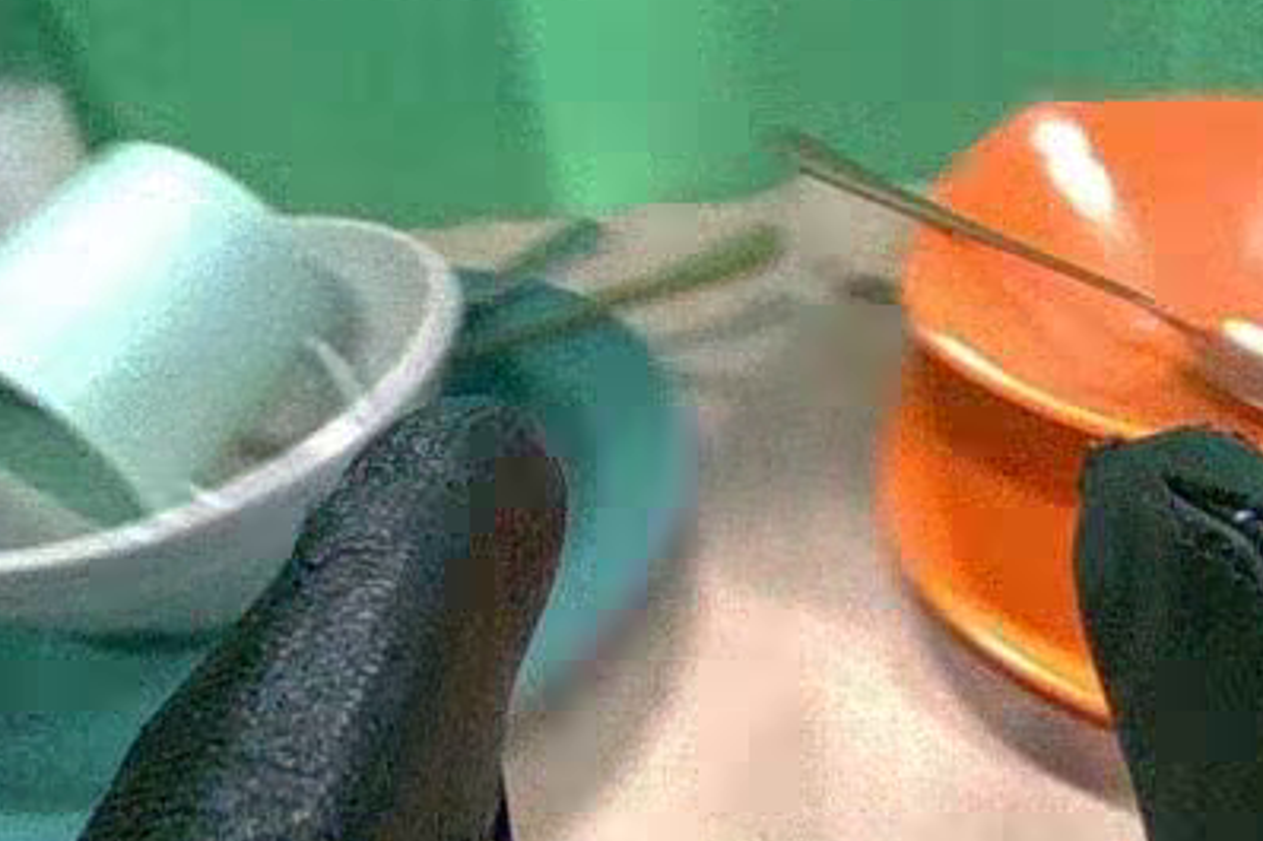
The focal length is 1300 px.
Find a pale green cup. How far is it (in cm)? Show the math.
Pixel: (122, 331)
Opposite edges: (21, 229), (229, 437)
Size in the image = √((229 - 21)² + (437 - 229)²) = 294 px
True size ≈ 7.2 cm
Distance from the camera = focal length · true size / size in the image = 1300 · 7.2 / 294 = 31.8 cm
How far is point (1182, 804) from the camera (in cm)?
8.3
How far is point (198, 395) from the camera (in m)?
0.32
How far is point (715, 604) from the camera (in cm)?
31.8
